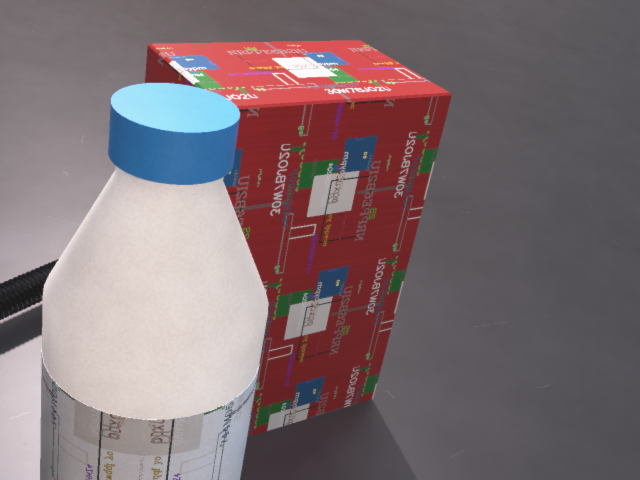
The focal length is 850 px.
**how far is the surface at (416, 393) from the bottle at (154, 305) in real life**
Approximately 0.229 m.

**Which one is deeper in the image, the surface at (622, 11) or the surface at (297, 389)?**
The surface at (622, 11) is the more distant one.

**What depth does the camera see the bottle at (154, 305) at?**
The camera is 0.198 m from the bottle at (154, 305).

**Okay, the surface at (149, 191) versus the surface at (271, 455): which one's closer to the camera?**
The surface at (149, 191), I think.

**what is distance of the surface at (216, 231) to the camera**
Estimated at 0.203 m.

